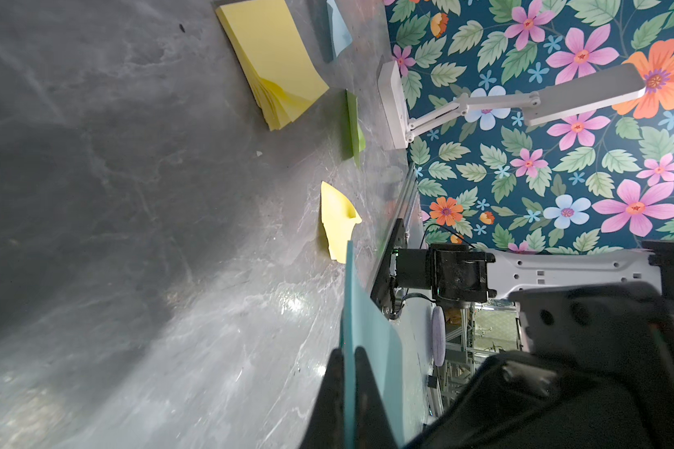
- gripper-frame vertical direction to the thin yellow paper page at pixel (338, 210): Down
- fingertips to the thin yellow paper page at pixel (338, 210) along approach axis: 20.5 cm
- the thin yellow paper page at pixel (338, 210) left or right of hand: Left
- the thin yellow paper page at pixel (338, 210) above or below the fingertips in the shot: Above
